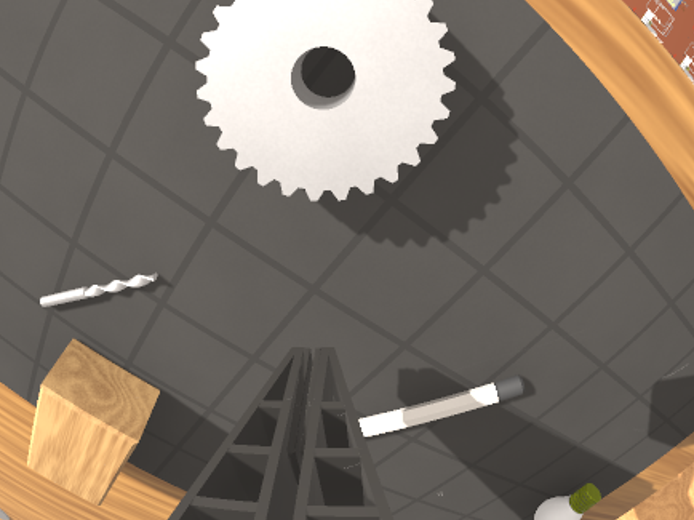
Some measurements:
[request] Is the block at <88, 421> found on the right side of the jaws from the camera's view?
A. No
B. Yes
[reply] A
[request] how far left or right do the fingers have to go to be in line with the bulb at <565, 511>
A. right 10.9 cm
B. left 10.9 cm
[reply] A
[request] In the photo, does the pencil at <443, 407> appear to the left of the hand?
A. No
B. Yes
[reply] A
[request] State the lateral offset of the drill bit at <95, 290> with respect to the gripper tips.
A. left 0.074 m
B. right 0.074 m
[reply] A
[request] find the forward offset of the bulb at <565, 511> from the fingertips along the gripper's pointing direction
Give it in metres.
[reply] 0.010 m
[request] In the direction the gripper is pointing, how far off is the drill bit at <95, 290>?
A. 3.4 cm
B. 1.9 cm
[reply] B
